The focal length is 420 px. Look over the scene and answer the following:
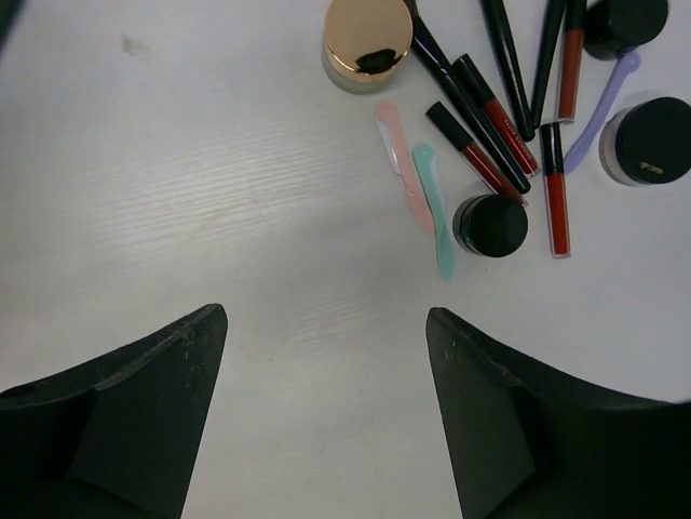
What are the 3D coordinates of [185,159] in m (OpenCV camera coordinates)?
(-0.112, -0.077, 0.302)

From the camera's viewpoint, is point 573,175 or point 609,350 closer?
point 573,175

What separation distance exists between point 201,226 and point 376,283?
0.451 feet

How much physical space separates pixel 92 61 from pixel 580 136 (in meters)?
0.361

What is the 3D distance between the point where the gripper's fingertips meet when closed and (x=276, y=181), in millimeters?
184

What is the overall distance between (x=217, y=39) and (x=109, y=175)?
0.403ft

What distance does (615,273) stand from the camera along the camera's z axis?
1.121ft

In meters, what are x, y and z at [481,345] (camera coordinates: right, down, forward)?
(0.034, 0.019, 0.104)

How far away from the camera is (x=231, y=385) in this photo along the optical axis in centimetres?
32.8

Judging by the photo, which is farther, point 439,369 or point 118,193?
point 118,193

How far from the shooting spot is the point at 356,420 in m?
0.341

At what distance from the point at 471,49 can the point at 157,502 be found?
1.085ft

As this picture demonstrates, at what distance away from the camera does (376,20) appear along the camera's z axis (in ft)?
0.842

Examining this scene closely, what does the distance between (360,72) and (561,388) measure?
0.237 m

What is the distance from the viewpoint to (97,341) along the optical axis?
0.315 m

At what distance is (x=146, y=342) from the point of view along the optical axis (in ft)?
0.344

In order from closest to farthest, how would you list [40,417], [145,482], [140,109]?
[40,417] < [145,482] < [140,109]

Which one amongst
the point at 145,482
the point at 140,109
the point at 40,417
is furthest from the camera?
the point at 140,109

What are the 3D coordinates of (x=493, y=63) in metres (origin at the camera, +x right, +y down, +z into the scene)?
(0.113, -0.150, 0.310)

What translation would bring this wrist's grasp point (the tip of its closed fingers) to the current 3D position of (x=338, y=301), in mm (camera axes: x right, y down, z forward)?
(3, 10, 176)

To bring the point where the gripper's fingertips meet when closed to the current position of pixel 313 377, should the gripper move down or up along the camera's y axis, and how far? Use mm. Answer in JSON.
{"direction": "down", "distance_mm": 71}

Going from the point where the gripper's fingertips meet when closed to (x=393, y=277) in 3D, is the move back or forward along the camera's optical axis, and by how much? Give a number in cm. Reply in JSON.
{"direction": "forward", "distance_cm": 17.7}

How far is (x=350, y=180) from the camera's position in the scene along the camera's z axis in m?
0.314

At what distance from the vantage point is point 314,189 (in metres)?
0.313

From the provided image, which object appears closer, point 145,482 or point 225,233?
point 145,482

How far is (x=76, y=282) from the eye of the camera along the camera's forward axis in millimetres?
308

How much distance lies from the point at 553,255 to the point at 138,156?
0.323m
